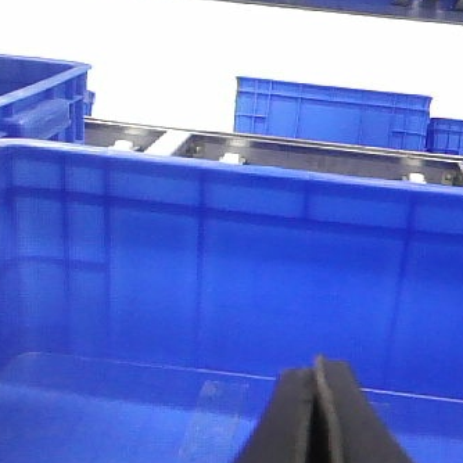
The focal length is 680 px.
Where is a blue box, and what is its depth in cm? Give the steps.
Position in the image: (271, 107)
Edges: (236, 104), (428, 124)
Size in the image = sqrt((428 - 236)^2 + (124 - 104)^2) = 193 px
Physical size ≈ 42.4 cm
Depth = focal length * physical size / size in the image = 680 * 42.4 / 193 = 149.4 cm
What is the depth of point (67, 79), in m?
0.694
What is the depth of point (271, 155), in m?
1.133
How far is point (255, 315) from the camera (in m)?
0.483
